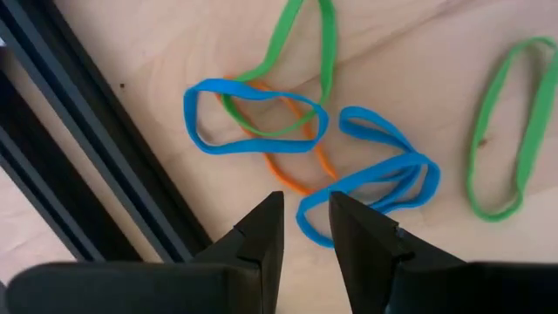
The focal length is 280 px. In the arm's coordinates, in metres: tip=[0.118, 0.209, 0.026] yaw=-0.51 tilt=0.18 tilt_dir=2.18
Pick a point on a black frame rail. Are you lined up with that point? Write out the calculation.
Black frame rail: pixel (37, 35)
Where the gripper would land: (312, 180)
Gap right in the picture ≈ -0.123 m
Gap up in the picture ≈ 0.069 m
Picture right, in the arm's axes = (cos(yaw), sin(yaw)) = (cos(-0.51), sin(-0.51)) = (0.873, -0.488)
Picture up, in the arm's axes = (-sin(yaw), cos(yaw)) = (0.488, 0.873)
Move = gap right × picture right + gap up × picture up = -0.123 × (0.873, -0.488) + 0.069 × (0.488, 0.873) = (-0.074, 0.120) m
New position = tip + move = (0.118, 0.209) + (-0.074, 0.120) = (0.044, 0.329) m
Distance to move = √((-0.074)² + 0.120²) = 0.141 m
Lined up (within 0.02 m)? 0.141 ≥ 0.02, so no
